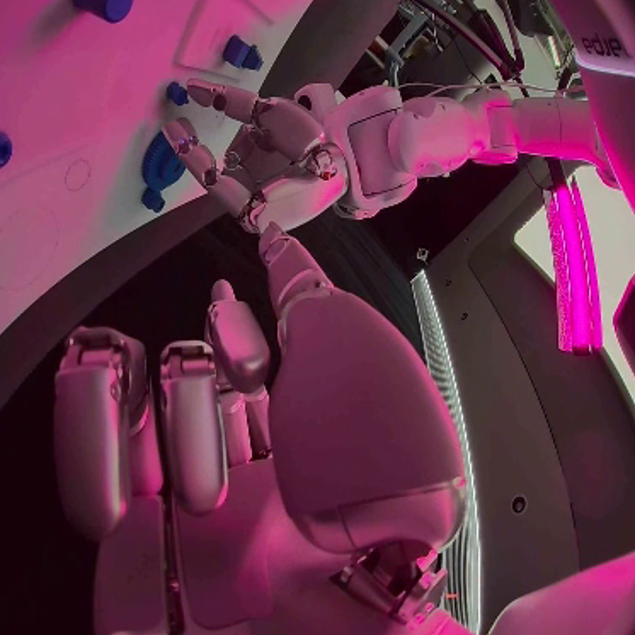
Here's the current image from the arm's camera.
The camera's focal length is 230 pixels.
the point at (276, 75) depth from viewpoint - 27.8 cm
spatial distance the point at (429, 332) to the point at (118, 205) - 269.4 cm
range the point at (97, 167) to the point at (147, 143) - 5.4 cm
